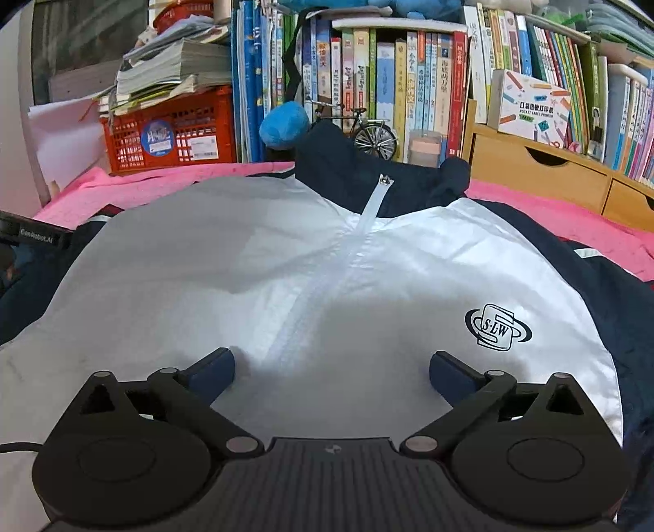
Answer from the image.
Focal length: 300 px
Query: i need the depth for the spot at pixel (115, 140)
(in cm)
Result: 49.9
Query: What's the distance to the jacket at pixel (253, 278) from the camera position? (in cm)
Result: 19.4
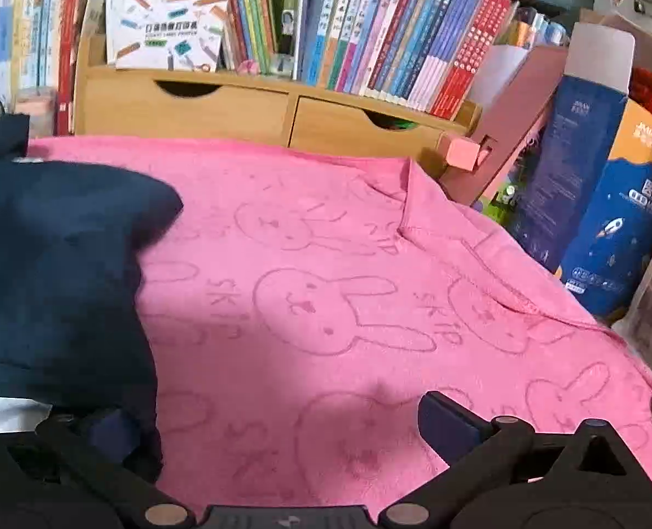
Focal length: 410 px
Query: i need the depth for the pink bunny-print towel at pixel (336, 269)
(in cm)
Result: 27.8
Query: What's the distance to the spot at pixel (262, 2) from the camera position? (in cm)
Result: 42.7
